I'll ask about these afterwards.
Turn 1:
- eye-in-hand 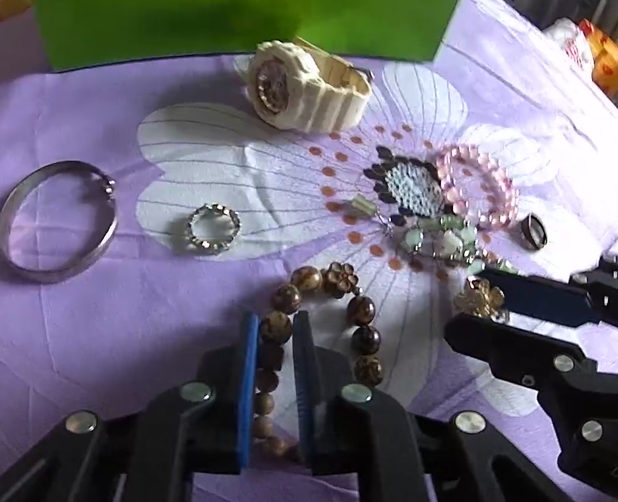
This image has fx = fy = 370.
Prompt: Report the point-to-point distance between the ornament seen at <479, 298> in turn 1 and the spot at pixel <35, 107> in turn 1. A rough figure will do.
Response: Around 250mm.

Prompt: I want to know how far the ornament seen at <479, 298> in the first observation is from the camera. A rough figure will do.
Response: Around 139mm.

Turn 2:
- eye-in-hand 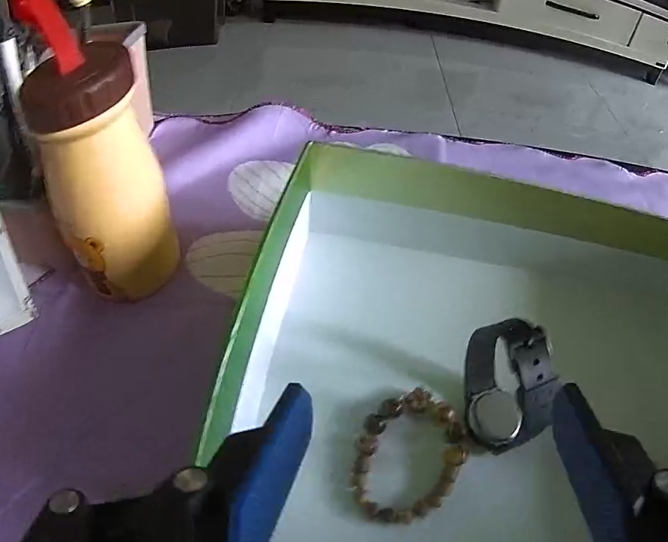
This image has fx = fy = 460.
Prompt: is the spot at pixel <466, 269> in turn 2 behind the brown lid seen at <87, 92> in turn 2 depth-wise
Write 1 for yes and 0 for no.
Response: 1

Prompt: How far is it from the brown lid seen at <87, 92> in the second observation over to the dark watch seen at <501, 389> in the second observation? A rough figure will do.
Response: Around 252mm.

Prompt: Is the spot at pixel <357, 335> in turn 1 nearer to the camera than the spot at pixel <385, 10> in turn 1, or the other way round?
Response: The spot at pixel <357, 335> in turn 1.

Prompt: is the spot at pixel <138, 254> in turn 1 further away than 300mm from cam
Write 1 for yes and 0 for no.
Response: 0

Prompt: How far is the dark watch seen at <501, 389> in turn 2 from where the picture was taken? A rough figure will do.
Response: Around 230mm.

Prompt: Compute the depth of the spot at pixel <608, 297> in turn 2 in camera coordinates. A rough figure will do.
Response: Around 278mm.

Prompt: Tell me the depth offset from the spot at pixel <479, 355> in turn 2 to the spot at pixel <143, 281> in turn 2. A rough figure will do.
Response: Around 47mm.

